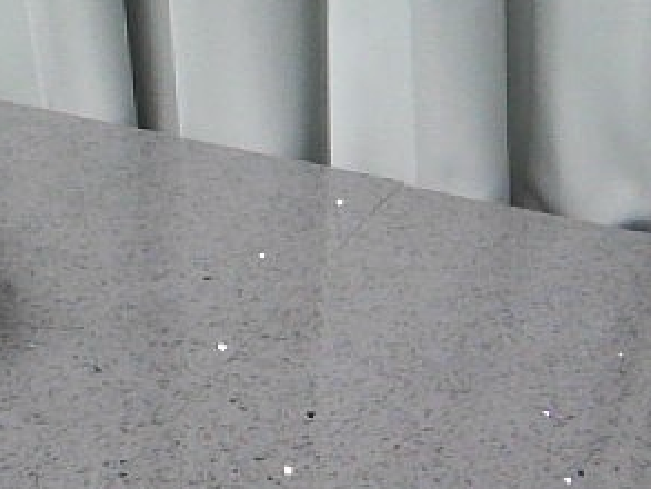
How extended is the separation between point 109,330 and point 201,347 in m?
0.050

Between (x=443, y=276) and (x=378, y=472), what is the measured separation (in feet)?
0.601

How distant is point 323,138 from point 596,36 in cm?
20.9

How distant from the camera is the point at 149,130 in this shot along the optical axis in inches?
33.29

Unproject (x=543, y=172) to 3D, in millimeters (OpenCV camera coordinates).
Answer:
(149, -49, 742)

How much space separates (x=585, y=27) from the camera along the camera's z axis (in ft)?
2.276

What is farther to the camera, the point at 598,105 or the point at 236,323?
the point at 598,105

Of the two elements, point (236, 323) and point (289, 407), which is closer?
point (289, 407)

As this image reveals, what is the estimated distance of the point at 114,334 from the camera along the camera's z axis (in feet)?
1.832

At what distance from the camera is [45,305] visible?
58.2 cm

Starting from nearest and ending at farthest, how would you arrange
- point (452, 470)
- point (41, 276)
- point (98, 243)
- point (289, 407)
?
point (452, 470)
point (289, 407)
point (41, 276)
point (98, 243)

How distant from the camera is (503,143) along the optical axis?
2.380 ft

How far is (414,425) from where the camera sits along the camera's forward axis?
0.492 m

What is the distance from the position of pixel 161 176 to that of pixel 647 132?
1.050ft

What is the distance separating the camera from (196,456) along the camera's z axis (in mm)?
470

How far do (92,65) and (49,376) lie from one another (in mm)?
343

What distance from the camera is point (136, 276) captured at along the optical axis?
61.2 centimetres

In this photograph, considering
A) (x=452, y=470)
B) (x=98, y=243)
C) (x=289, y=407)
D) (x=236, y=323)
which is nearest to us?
(x=452, y=470)

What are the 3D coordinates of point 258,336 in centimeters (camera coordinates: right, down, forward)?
(-3.4, 4.8, 55.9)

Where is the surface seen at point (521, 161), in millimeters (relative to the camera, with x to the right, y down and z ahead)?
(133, -57, 740)

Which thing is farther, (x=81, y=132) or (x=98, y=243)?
(x=81, y=132)

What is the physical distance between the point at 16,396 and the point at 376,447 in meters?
0.168

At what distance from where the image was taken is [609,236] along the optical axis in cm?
66.8
